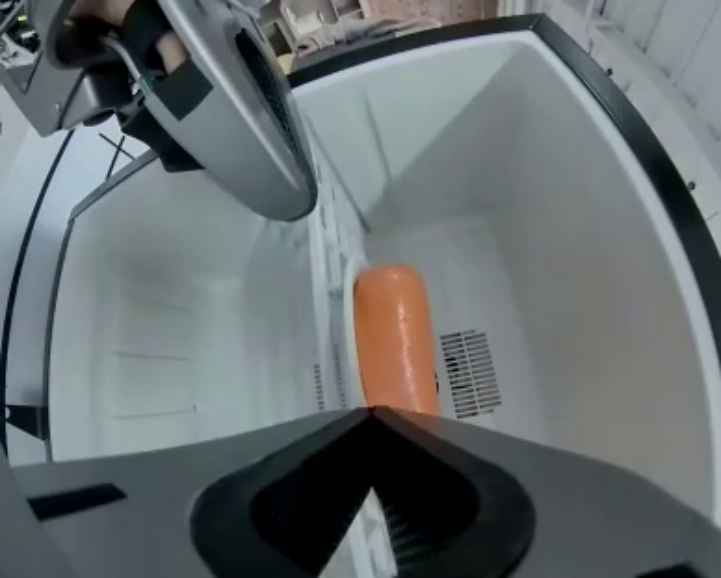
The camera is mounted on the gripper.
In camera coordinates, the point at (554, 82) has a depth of 10.5 centimeters.
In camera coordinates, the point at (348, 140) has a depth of 18.0 centimeters.
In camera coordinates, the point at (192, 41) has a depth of 5.9 centimeters.
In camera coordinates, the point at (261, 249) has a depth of 31.0 centimeters.
